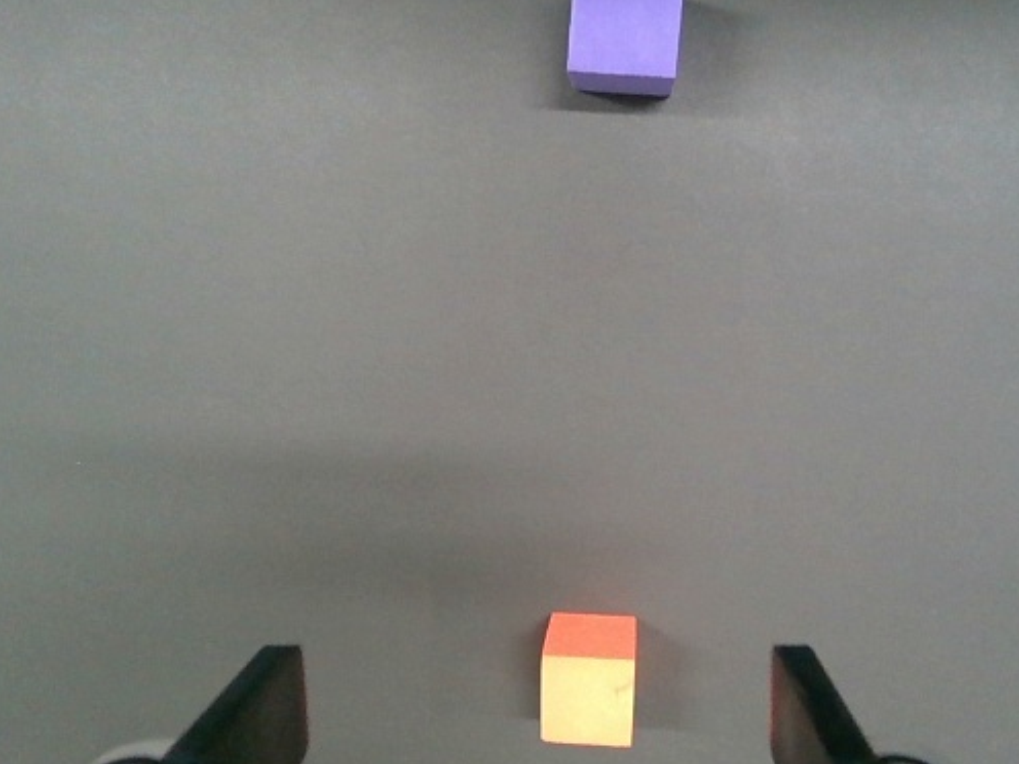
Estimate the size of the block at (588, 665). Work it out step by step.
Physical size ~ 8.3 cm
Endpoints: (585, 743), (590, 614)
Size in the image = sqrt((590 - 585)**2 + (743 - 614)**2) = 129 px
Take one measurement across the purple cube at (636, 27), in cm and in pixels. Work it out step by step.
Physical size ~ 6.1 cm
Endpoints: (569, 23), (678, 30)
Size in the image = sqrt((678 - 569)**2 + (30 - 23)**2) = 109 px
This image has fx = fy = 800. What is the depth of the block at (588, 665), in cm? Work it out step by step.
Distance from the camera = focal length * physical size / size in the image = 800 * 8.3 / 129 = 51.5 cm
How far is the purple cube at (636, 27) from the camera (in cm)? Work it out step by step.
Distance from the camera = focal length * physical size / size in the image = 800 * 6.1 / 109 = 44.8 cm
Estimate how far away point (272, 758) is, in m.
0.138
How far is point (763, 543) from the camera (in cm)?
54.3
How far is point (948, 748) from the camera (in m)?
0.560
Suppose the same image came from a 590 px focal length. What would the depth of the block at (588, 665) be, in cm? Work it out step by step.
Distance from the camera = focal length * physical size / size in the image = 590 * 8.3 / 129 = 38.0 cm
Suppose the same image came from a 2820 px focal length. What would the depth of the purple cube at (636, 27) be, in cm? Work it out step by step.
Distance from the camera = focal length * physical size / size in the image = 2820 * 6.1 / 109 = 157.8 cm
